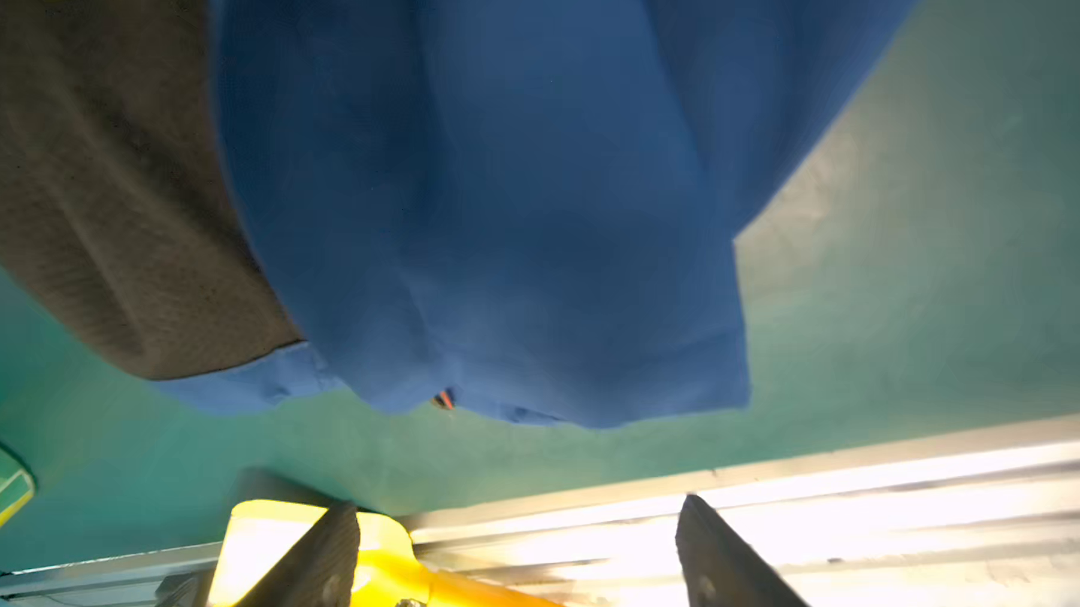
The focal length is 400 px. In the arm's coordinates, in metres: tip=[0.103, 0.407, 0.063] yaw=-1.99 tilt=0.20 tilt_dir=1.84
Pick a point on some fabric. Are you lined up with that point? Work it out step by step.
Fabric: pixel (75, 173)
Going straight down, the gripper lands at: (523, 366)
Gap right in the image ≈ -0.105 m
Gap up in the image ≈ 0.063 m
Image right, in the arm's axes = (cos(yaw), sin(yaw)) = (cos(-1.99), sin(-1.99)) = (-0.407, -0.913)
Image up, in the arm's axes = (-sin(yaw), cos(yaw)) = (0.913, -0.407)
Move = gap right · image right + gap up · image up = -0.105 · (-0.407, -0.913) + 0.063 · (0.913, -0.407) = (0.100, 0.070) m
New position = tip + move = (0.103, 0.407) + (0.100, 0.070) = (0.203, 0.477) m
Length of the move = √(0.100² + 0.070²) = 0.122 m
Lined up (within 0.02 m)? 0.122 ≥ 0.02, so no
